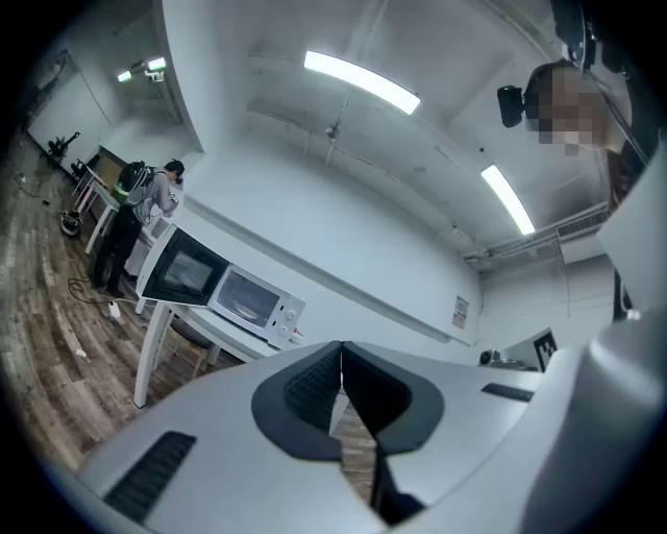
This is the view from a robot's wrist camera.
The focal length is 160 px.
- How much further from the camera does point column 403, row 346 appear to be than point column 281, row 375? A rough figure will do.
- That's about 7 feet.
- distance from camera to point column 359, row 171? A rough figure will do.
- Estimated at 8 feet.
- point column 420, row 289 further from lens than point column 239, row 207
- Yes.
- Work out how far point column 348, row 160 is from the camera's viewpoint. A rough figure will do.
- I'd estimate 7 feet.
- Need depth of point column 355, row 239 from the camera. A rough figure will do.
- It's roughly 7 feet from the lens.
